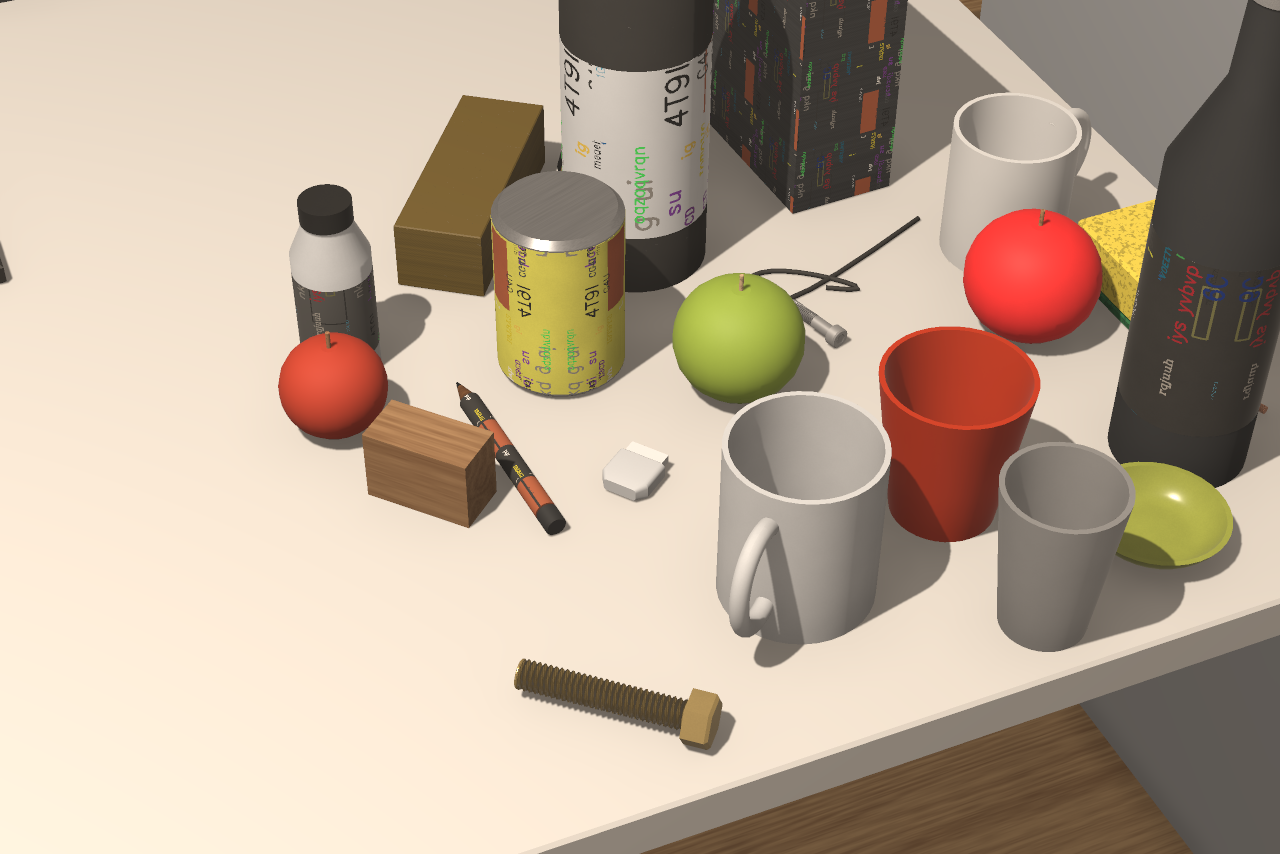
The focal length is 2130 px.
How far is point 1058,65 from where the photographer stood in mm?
1842

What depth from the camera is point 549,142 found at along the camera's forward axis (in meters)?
1.408

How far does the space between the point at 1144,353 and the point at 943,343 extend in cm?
10.6

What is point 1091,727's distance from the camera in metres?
2.092

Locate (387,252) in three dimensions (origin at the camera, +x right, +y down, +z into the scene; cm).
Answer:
(-15.6, -10.8, 131.6)

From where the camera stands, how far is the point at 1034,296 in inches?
47.41

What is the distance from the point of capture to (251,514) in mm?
1140

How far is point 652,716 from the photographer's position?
3.339 feet

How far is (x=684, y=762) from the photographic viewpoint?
1.014 m

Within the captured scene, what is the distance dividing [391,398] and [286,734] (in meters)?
0.251

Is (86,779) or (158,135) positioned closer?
(86,779)

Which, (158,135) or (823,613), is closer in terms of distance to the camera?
(823,613)

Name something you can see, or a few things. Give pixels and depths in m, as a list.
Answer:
- can [559,282]: 1.155 m

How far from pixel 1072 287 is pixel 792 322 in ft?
0.540

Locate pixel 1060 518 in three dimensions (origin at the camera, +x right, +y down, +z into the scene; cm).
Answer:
(21.2, 4.6, 107.2)

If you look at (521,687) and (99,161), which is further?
(99,161)

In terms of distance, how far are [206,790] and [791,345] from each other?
15.76 inches

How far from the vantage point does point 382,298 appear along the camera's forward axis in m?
1.281
